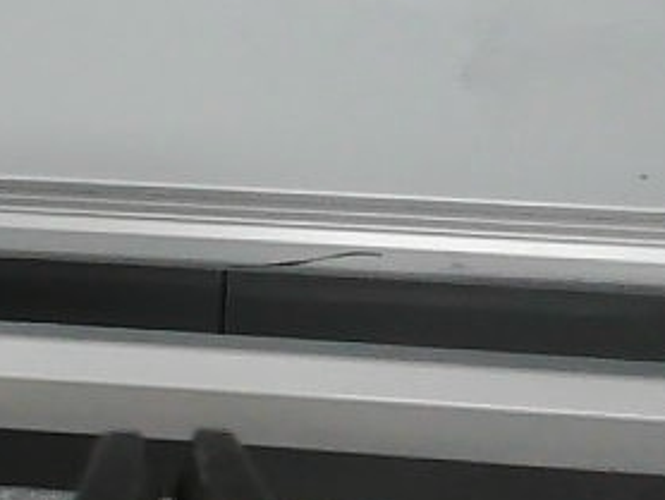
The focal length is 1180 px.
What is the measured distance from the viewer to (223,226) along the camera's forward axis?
25.5 cm

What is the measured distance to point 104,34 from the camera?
22.7 centimetres

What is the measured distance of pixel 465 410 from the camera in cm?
28.8

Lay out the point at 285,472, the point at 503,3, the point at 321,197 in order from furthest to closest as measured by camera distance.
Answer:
1. the point at 285,472
2. the point at 321,197
3. the point at 503,3

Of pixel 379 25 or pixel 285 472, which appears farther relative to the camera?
pixel 285 472

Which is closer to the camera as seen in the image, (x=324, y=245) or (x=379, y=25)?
(x=379, y=25)

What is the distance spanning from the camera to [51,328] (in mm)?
284

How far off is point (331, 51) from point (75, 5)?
2.00 inches

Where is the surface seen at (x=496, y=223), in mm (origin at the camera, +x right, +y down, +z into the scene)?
(34, -6, 258)

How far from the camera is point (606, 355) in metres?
0.293

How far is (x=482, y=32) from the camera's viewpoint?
230 millimetres

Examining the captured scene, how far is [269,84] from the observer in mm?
235

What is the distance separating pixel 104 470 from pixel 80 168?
0.154m

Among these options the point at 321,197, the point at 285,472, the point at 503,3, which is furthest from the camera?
the point at 285,472

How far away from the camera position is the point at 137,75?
233 mm

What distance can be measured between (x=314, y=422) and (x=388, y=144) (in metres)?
0.079

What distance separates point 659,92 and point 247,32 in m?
0.080

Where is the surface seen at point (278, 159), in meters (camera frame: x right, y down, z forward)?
(-0.011, -0.019, 0.247)

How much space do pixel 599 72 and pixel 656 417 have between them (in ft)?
0.306

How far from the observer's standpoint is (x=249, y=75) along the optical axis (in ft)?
0.767

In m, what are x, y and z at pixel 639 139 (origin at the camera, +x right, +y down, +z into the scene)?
(0.061, -0.022, 0.247)

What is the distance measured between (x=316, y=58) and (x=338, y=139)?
2.0 cm
